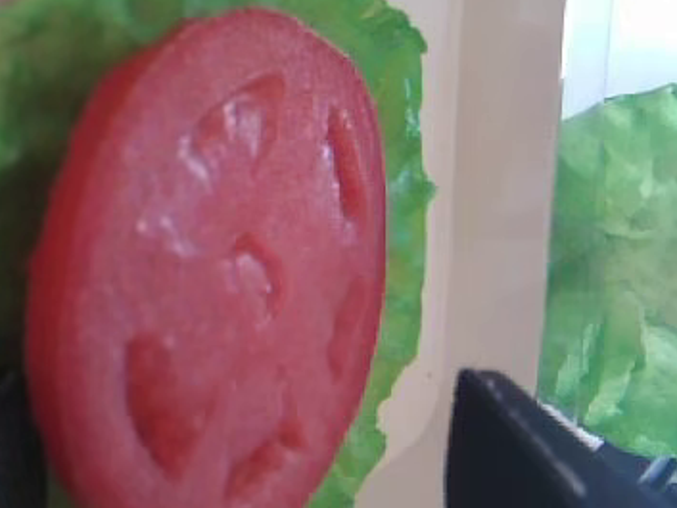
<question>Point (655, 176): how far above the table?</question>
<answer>3.2 cm</answer>
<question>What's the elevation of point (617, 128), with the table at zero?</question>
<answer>2.0 cm</answer>
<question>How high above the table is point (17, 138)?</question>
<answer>2.2 cm</answer>
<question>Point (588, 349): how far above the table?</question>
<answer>1.7 cm</answer>
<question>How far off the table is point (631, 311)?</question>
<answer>2.9 cm</answer>
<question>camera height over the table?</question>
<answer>11.5 cm</answer>
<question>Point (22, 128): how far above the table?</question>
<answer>2.2 cm</answer>
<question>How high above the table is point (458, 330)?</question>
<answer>0.0 cm</answer>
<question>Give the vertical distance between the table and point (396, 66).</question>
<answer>2.8 cm</answer>
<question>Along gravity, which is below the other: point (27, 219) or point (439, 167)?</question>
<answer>point (439, 167)</answer>
